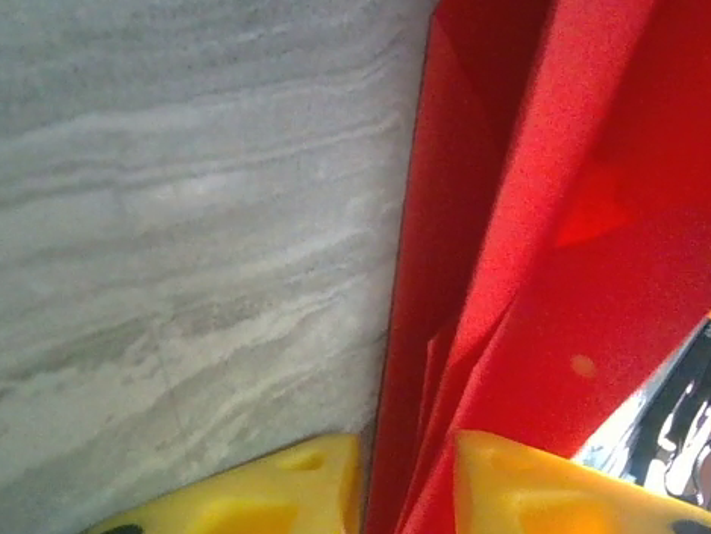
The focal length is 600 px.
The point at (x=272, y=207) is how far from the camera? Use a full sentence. In this image, the depth of the point at (x=272, y=207) is roughly 0.068 m.
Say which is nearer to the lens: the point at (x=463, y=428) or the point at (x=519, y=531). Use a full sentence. Of the point at (x=463, y=428) and the point at (x=519, y=531), the lower depth value goes to the point at (x=519, y=531).
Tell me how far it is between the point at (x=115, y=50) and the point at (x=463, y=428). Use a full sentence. A straight line from the point at (x=115, y=50) to the point at (x=463, y=428) would be 0.075 m long.
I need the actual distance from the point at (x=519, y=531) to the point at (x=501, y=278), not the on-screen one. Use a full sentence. The distance from the point at (x=519, y=531) to the point at (x=501, y=278) is 0.036 m.
